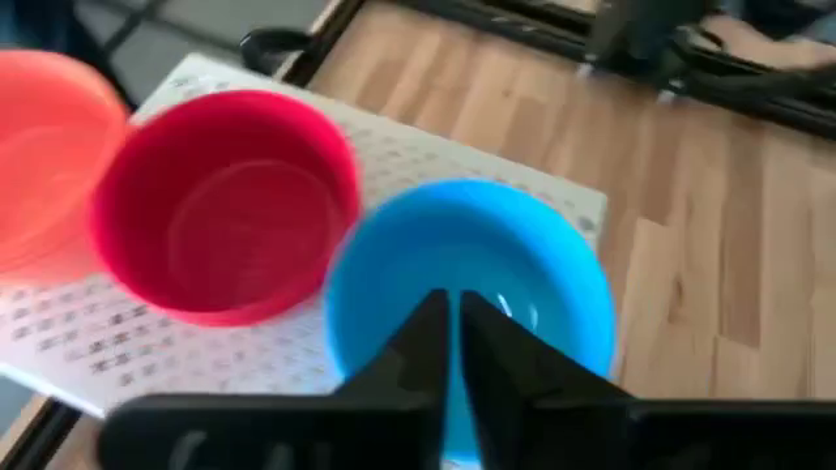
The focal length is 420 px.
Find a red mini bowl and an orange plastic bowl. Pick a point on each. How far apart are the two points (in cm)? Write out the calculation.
Red mini bowl: pixel (227, 196), depth ≈ 24.6 cm
Orange plastic bowl: pixel (65, 123), depth ≈ 24.4 cm
Gap in the image plane ≈ 10.4 cm
Depth gap = 24.6 − 24.4 = 0.2 cm
Total distance = √(gap in the image plane² + depth gap²) = √(10.4² + 0.2²) = 10.4 cm
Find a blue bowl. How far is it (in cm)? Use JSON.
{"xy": [463, 235], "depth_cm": 23.0}
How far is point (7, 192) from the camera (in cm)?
22.0
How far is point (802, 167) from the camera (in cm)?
50.9
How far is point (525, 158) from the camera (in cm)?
48.5
